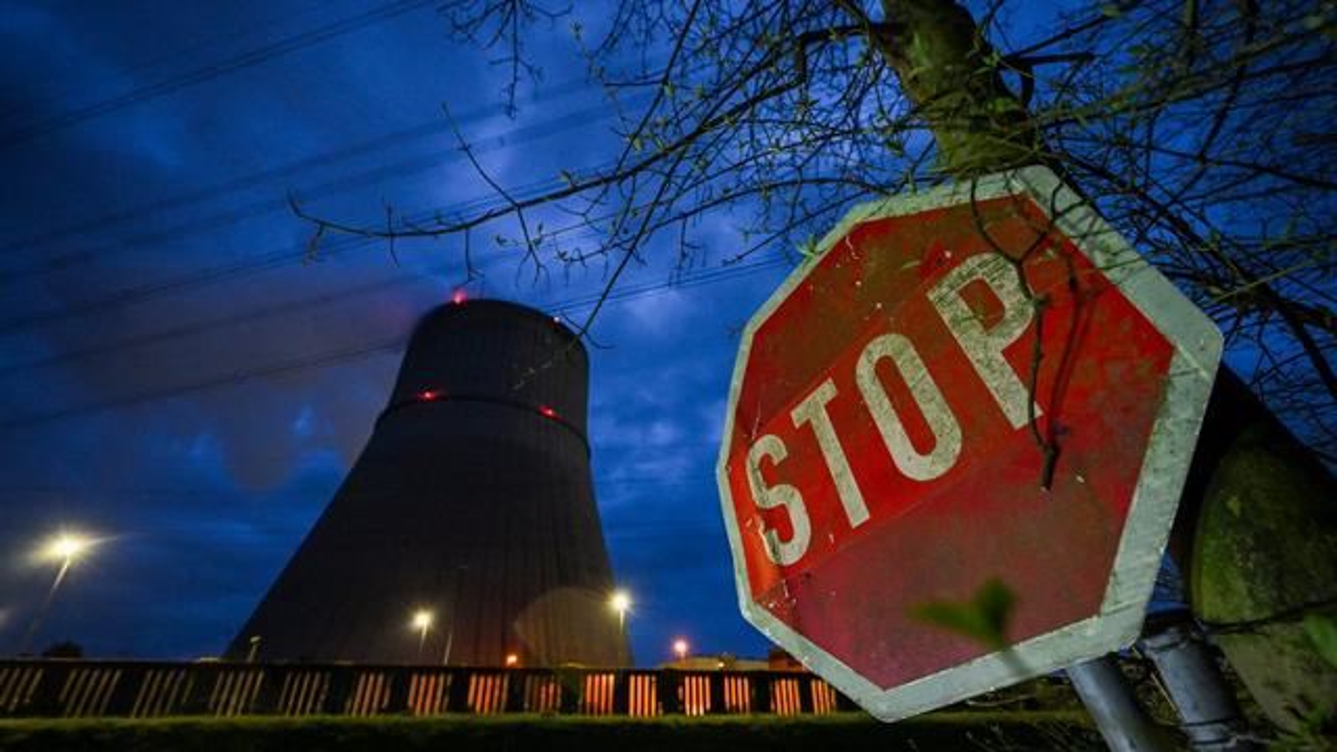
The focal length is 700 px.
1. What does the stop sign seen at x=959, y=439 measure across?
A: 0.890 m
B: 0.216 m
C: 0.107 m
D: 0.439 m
A
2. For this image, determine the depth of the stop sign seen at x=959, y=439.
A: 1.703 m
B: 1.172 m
B
